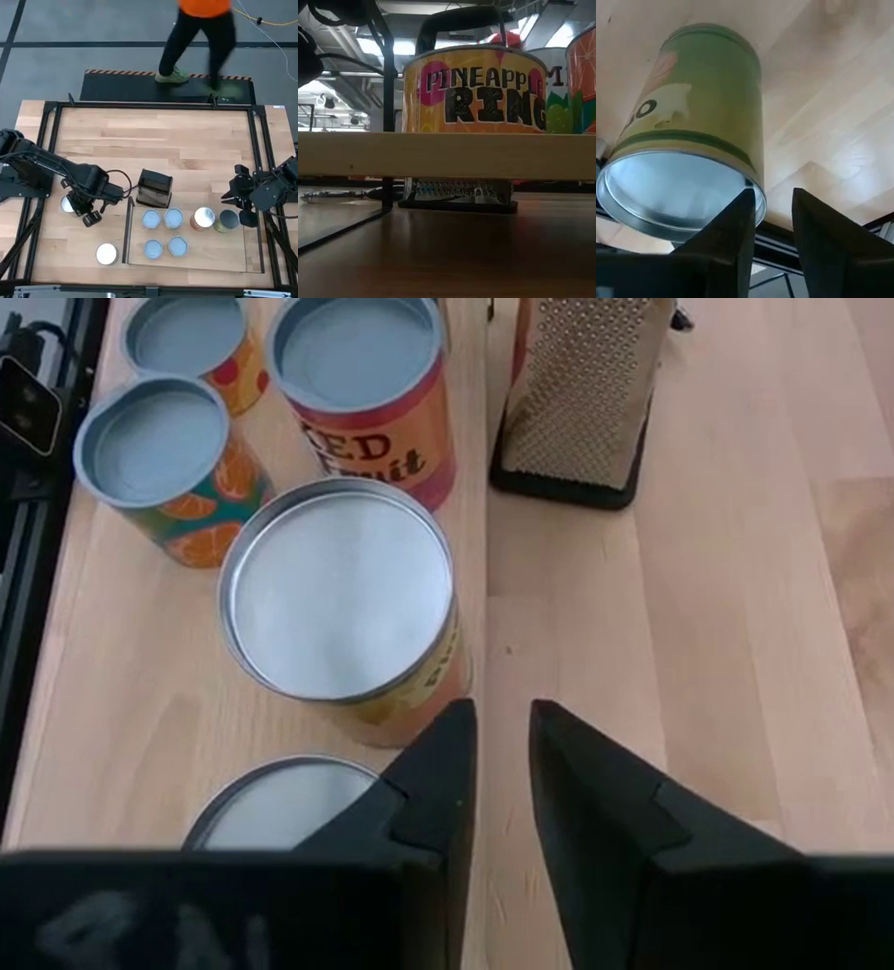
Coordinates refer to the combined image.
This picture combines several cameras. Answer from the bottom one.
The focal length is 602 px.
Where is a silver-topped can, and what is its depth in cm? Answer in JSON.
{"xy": [342, 595], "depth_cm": 17.1}
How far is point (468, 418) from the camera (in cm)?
29.9
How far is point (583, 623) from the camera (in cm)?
30.6
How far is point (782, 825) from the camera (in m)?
0.267
